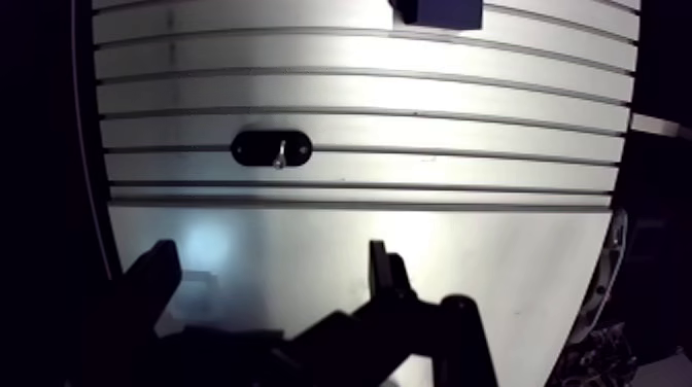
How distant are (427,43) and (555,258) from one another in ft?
1.299

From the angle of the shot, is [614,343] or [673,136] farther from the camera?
[614,343]

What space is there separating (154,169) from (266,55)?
221 millimetres

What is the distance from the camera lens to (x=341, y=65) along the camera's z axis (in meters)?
0.463

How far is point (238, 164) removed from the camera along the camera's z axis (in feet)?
1.669

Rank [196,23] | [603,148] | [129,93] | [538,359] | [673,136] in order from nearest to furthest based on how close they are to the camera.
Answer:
[196,23]
[129,93]
[603,148]
[538,359]
[673,136]

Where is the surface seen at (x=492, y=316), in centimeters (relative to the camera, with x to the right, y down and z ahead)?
(25.5, 19.0, 61.5)

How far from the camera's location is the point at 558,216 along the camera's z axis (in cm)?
54.5

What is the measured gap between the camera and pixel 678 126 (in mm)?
1453

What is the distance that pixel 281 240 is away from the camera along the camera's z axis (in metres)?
0.546

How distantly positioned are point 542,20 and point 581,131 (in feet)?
0.578

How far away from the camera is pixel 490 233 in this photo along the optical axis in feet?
1.814

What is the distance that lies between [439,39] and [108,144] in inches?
18.60

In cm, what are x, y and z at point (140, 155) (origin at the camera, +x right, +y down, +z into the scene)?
(-28.1, -6.8, 49.7)

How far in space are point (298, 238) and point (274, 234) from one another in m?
0.033

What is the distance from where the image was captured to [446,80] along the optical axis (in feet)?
1.565

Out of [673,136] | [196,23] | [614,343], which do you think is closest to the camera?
[196,23]

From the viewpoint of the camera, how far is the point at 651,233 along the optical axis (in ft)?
5.619

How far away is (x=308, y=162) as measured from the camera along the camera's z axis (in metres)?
0.511

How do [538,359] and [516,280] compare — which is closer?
[516,280]

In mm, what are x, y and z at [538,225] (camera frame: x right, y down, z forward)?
(299, 33, 550)

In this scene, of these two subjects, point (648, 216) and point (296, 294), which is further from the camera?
point (648, 216)

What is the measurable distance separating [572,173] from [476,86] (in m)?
0.213
